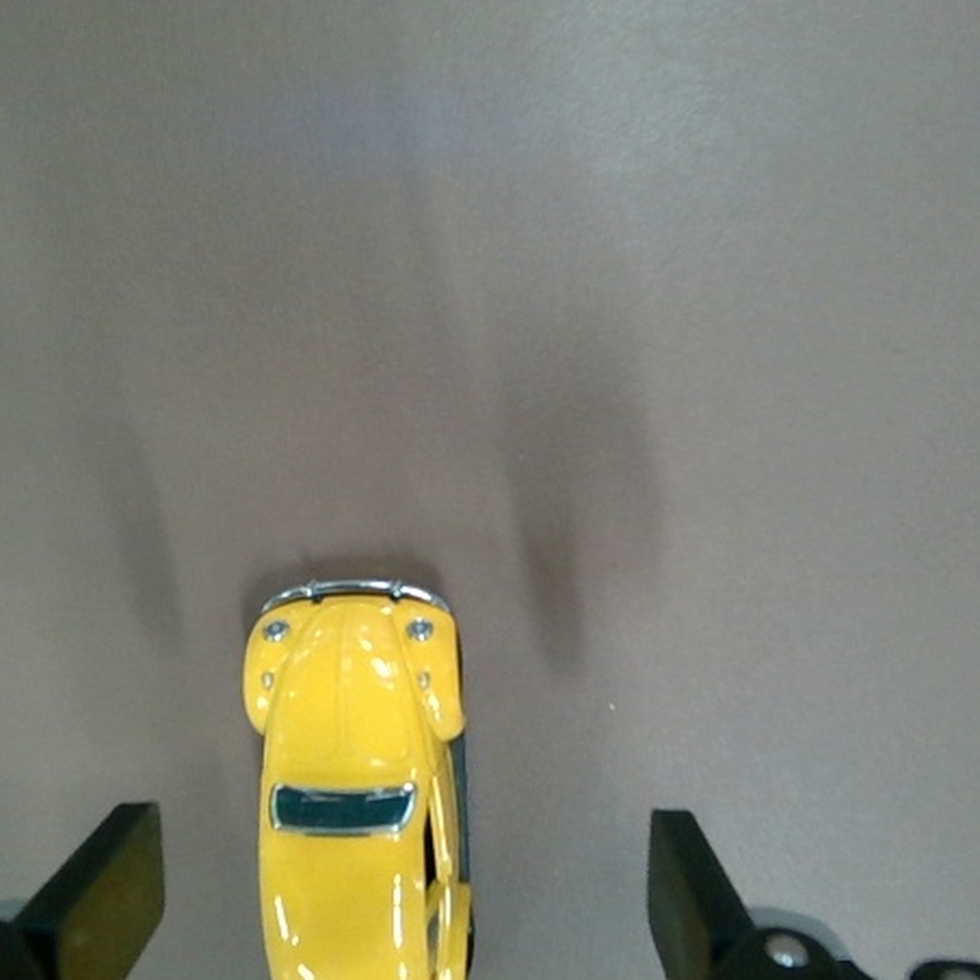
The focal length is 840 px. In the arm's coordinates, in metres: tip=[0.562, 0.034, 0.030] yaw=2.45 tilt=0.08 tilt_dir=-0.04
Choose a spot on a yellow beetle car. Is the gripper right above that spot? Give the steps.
Yellow beetle car: pixel (349, 671)
Where the gripper would land: (413, 825)
Error right in the image ~ -0.013 m
Error up in the image ~ 0.030 m
Image right, in the arm's axes = (cos(yaw), sin(yaw)) = (cos(2.45), sin(2.45)) = (-0.770, 0.638)
Image up, in the arm's axes = (-sin(yaw), cos(yaw)) = (-0.638, -0.770)
Move = error right * image right + error up * image up = -0.013 * (-0.770, 0.638) + 0.030 * (-0.638, -0.770) = (-0.009, -0.031) m
New position = tip + move = (0.562, 0.034) + (-0.009, -0.031) = (0.553, 0.003) m
Distance to move = sqrt((-0.009)**2 + (-0.031)**2) = 0.032 m
Lined up (within 0.02 m)? 0.032 >= 0.02, so no
